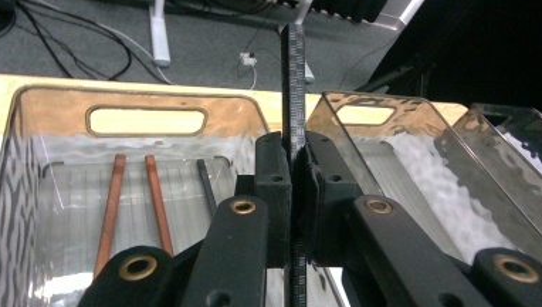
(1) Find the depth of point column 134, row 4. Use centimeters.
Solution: 155.7
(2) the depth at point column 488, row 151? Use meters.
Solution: 0.382
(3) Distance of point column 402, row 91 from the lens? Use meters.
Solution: 1.530
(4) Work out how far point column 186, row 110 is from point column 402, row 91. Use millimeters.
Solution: 1505
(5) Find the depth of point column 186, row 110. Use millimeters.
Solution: 231
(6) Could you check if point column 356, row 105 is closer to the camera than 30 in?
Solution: Yes
